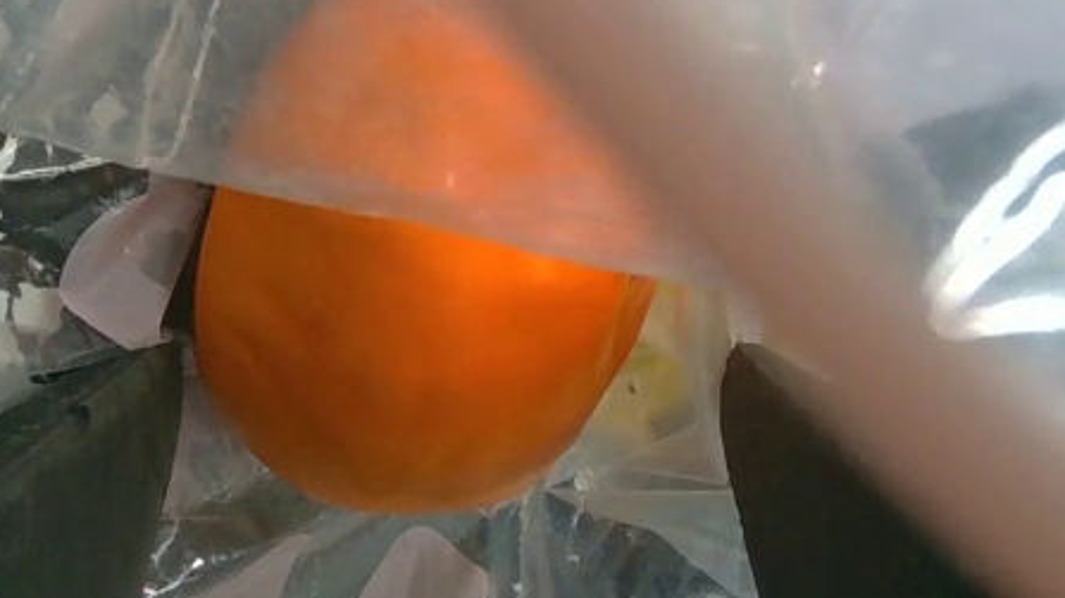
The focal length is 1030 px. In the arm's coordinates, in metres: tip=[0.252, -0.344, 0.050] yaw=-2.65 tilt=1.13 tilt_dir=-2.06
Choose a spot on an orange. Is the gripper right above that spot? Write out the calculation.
Orange: at (413, 346)
Where the gripper would land: (238, 311)
Error right in the picture ~ -0.026 m (measured in the arm's xy plane; from this camera angle, the point appears right of the landing spot)
Error up in the picture ~ 0.016 m (measured in the arm's xy plane; from this camera angle, the point appears below the landing spot)
Picture right, in the arm's axes = (cos(yaw), sin(yaw)) = (cos(-2.65), sin(-2.65)) = (-0.882, -0.472)
Picture up, in the arm's axes = (-sin(yaw), cos(yaw)) = (0.472, -0.882)
Move = error right * picture right + error up * picture up = -0.026 * (-0.882, -0.472) + 0.016 * (0.472, -0.882) = (0.030, -0.002) m
Target = tip + move = (0.252, -0.344) + (0.030, -0.002) = (0.282, -0.346) m
Distance to move = sqrt(0.030**2 + (-0.002)**2) = 0.030 m
Lined up (within 0.02 m)? 0.030 >= 0.02, so no
